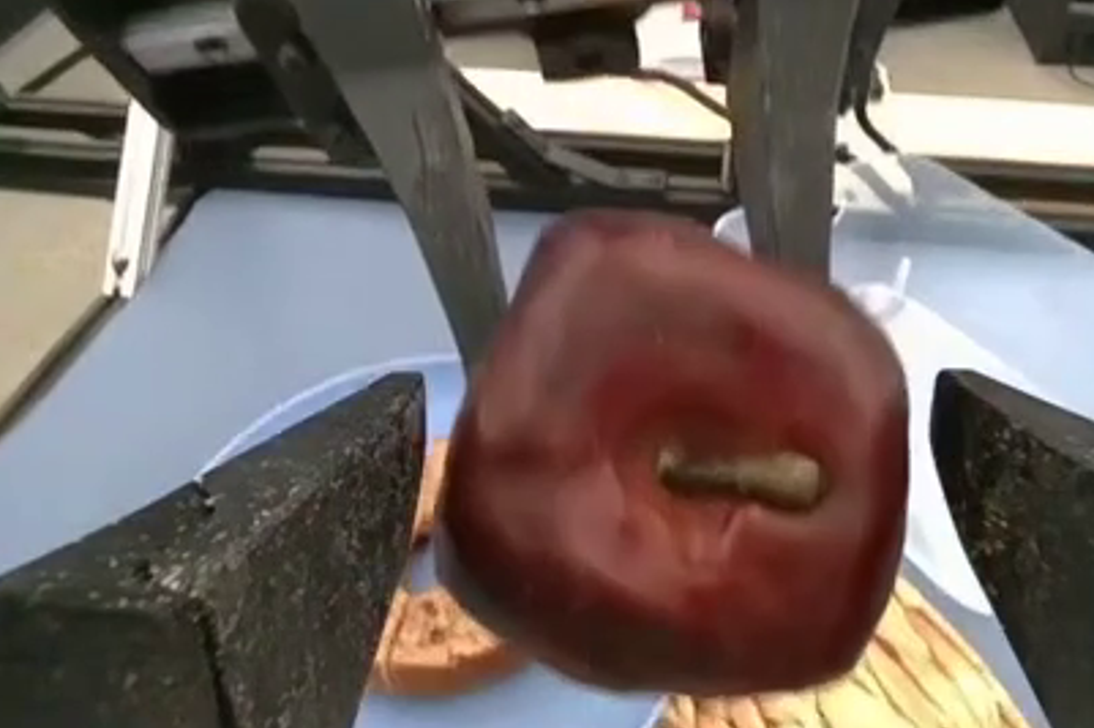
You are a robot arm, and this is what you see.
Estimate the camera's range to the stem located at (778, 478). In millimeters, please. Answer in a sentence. Seen from the camera, the stem located at (778, 478) lies at a depth of 95 millimeters.
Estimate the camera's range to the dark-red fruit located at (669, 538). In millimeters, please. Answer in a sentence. Seen from the camera, the dark-red fruit located at (669, 538) lies at a depth of 94 millimeters.
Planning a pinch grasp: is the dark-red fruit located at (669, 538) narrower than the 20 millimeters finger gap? No.
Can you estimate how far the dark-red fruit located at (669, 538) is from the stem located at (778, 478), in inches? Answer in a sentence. The 3D distance between the stem located at (778, 478) and the dark-red fruit located at (669, 538) comes to 0.5 inches.
